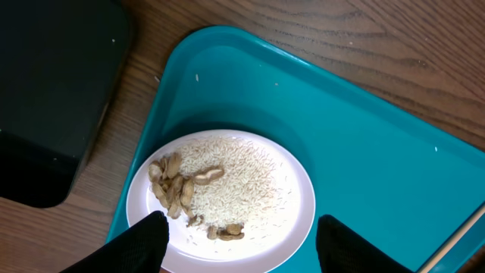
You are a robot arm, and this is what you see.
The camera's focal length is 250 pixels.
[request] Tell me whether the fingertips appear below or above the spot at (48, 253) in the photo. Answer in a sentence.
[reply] In the photo, the fingertips are above the spot at (48, 253).
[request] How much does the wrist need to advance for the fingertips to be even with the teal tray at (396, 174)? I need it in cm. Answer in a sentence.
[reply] Along the gripper's pointing direction, the teal tray at (396, 174) lies ahead of the fingertips by 15 centimetres.
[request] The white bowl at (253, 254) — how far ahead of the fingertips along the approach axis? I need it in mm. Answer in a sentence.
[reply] The approach depth from the fingertips to the white bowl at (253, 254) is about 124 millimetres.
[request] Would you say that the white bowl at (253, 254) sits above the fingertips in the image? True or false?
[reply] False.
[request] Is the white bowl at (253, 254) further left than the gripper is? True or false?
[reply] False.
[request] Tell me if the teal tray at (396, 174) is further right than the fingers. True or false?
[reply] True.
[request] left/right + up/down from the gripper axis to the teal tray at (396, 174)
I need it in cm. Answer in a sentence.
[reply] To center the teal tray at (396, 174) on the tool axis, the gripper moves 17 centimetres right and 8 centimetres down.
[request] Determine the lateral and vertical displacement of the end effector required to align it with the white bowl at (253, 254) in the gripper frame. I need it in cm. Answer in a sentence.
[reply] In the gripper's frame, pointing the fingers straight at the white bowl at (253, 254) calls for a shift of 1 centimetre right and 17 centimetres down.
